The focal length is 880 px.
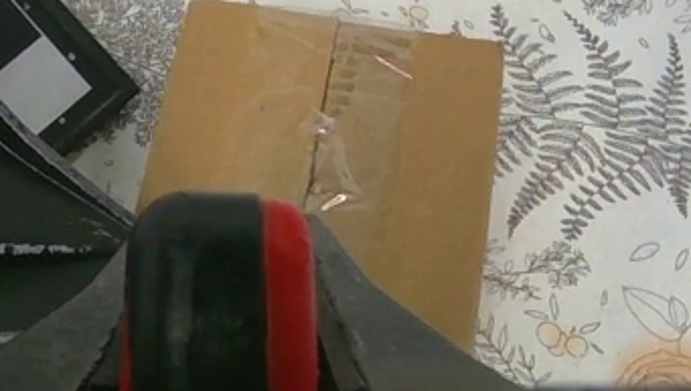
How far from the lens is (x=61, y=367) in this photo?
8.2 cm

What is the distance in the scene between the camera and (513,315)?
1.153 ft

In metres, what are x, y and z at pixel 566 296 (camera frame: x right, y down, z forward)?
(0.083, 0.038, 0.353)

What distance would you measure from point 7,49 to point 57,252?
192 millimetres

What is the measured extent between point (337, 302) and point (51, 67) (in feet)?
0.974

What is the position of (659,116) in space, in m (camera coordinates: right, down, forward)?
(0.126, -0.033, 0.372)

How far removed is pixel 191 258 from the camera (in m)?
0.090

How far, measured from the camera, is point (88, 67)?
1.191ft

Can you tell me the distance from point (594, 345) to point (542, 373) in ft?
0.075

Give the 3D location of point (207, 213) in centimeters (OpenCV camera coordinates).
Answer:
(-1.5, 0.2, 9.5)

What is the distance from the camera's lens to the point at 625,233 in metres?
0.359

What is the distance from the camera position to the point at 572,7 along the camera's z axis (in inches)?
15.21

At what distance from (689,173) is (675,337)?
0.214 ft

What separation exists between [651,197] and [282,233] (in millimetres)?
295

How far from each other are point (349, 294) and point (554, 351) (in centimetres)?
25.8

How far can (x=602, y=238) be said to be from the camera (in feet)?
1.177

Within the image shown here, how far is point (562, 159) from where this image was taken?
14.48 inches

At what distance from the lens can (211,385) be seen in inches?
3.36
